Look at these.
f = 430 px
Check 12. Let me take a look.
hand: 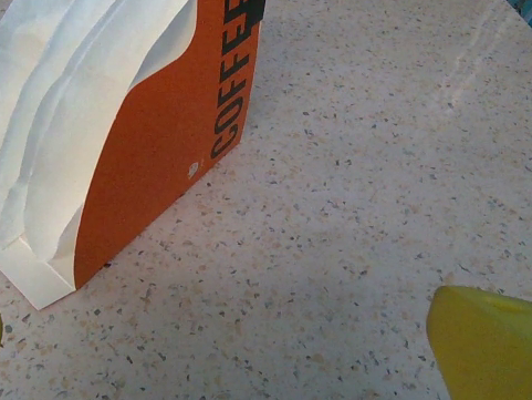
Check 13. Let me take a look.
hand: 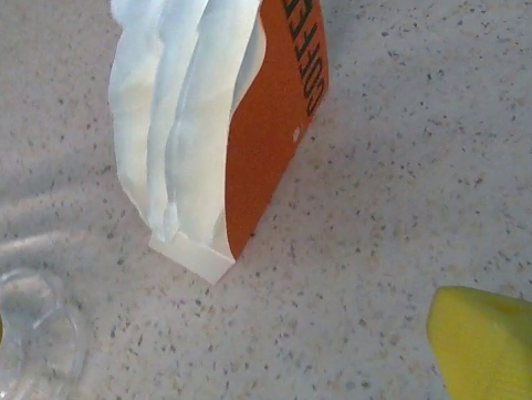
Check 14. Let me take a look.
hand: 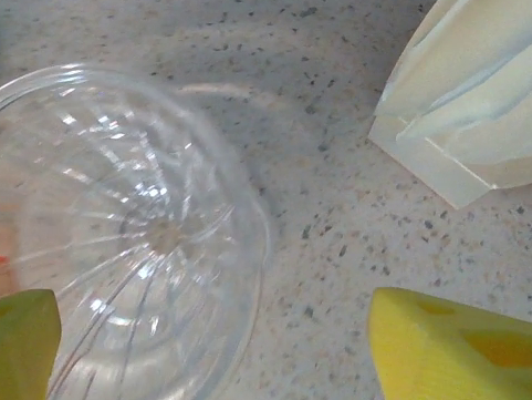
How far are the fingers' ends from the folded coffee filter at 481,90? 9.7 cm
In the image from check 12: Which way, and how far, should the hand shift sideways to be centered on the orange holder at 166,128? 1.7 cm to the left
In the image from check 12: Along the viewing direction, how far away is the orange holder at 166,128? 16.6 cm
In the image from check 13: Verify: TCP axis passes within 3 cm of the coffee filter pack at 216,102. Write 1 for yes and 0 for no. 1
